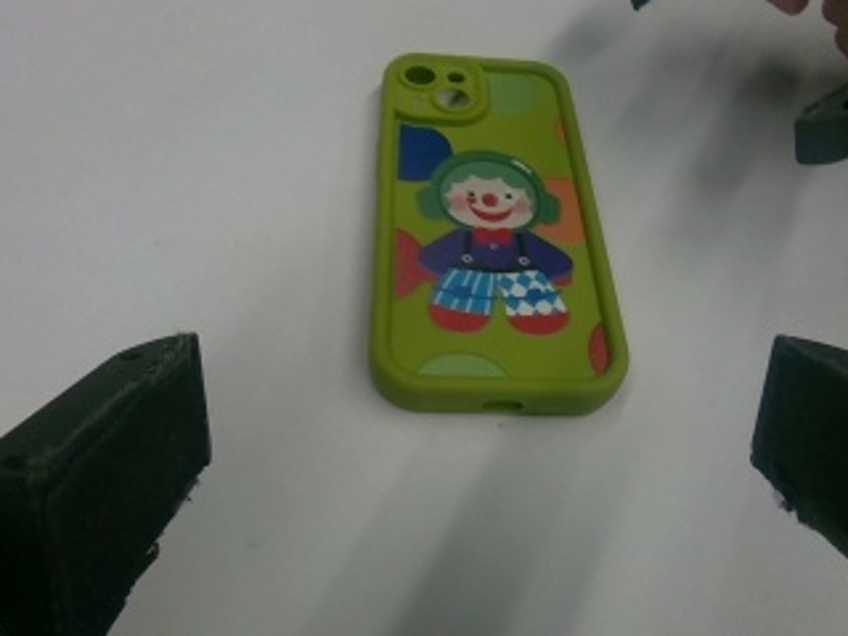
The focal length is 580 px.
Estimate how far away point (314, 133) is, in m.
0.221
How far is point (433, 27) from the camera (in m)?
0.263
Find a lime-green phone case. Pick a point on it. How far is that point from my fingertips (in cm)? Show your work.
Where the fingertips would meet: at (478, 356), depth ≈ 11.4 cm
Lime-green phone case: at (496, 332), depth ≈ 16.9 cm
Ahead = object depth - fingertip depth = 16.9 - 11.4 = 5.5 cm
Right of the fingertips ≈ 1.0 cm
Down from the fingertips ≈ -0.3 cm
Distance = sqrt(ahead^2 + right^2 + down^2) = sqrt(5.5^2 + 1.0^2 + (-0.3)^2) = 5.6 cm
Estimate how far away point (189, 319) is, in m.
0.176
